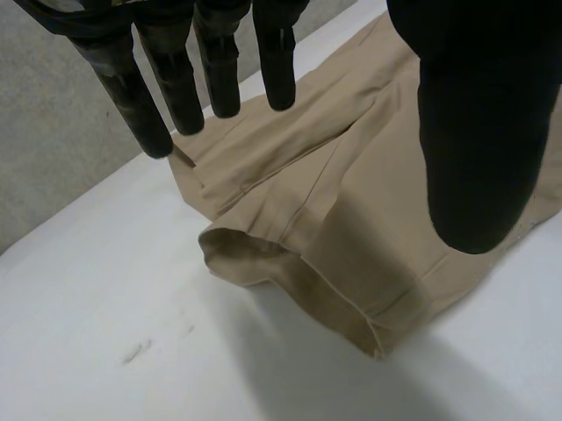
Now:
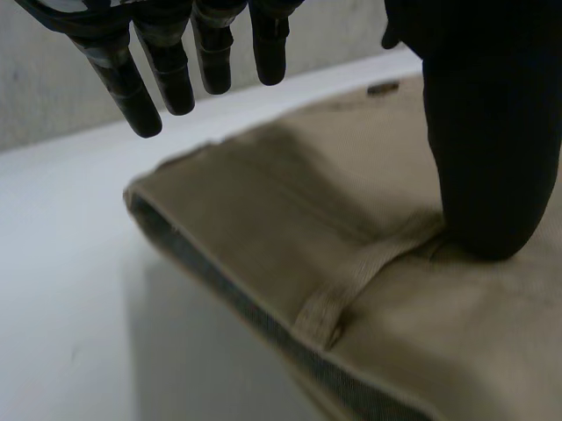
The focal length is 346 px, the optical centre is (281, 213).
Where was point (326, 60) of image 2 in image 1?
[320, 19]
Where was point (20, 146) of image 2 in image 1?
[123, 163]
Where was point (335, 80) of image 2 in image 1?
[333, 33]
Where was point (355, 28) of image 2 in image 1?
out of view
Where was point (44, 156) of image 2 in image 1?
[147, 162]
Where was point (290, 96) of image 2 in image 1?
[302, 59]
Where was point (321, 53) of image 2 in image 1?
[315, 14]
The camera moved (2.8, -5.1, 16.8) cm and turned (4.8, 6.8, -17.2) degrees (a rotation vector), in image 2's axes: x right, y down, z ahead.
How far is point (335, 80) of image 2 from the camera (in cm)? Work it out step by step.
In image 1: (333, 33)
Lens distortion: small
Without the rotation = (333, 33) rotated by (-4.8, -6.8, 17.2) degrees = (335, 87)
Shift in y = 87 − 80 = 7 px, too small to triangulate
Estimated depth ≈ 64.1 cm
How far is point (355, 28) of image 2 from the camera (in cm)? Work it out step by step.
In image 1: out of view, so can't triangulate
Estimated depth ≈ 72.6 cm
